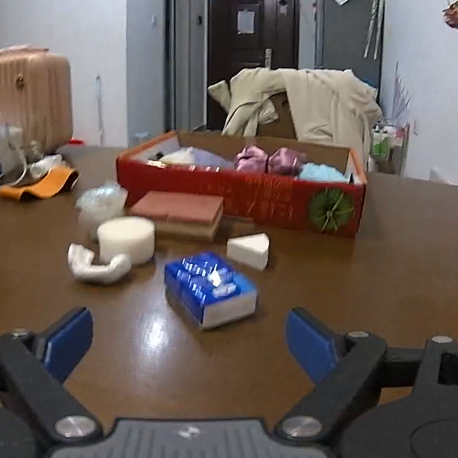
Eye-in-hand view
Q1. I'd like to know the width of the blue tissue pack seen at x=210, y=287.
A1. 6.3 cm

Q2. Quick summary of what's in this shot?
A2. A gripper's view of a brown table with small items in front of an open box of folded fabric, plus a chair with clothing draped over it behind.

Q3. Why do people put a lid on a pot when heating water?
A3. The lid traps heat and steam, so the water boils faster and uses less energy.

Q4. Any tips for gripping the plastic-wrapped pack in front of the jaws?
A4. Grip it lightly by its sides so the soft pack doesn't get crushed.

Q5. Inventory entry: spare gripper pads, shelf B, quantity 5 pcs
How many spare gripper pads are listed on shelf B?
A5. There are 5 pcs of spare gripper pads listed on shelf B.

